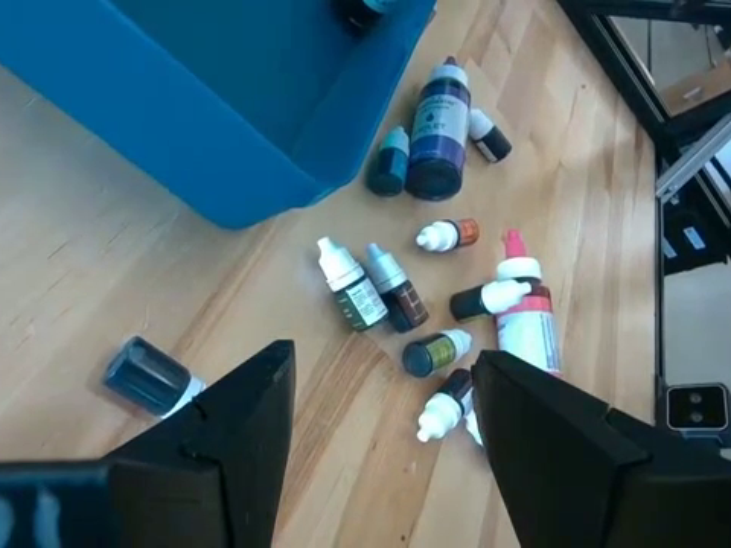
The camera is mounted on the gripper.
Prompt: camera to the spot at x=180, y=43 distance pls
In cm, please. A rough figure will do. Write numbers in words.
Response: twenty-four centimetres

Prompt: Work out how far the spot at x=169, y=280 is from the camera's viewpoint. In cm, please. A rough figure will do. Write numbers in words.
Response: twenty centimetres

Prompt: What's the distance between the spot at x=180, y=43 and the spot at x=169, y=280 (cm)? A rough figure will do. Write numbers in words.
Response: twelve centimetres

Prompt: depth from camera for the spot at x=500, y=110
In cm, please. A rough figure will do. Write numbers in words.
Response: forty-four centimetres

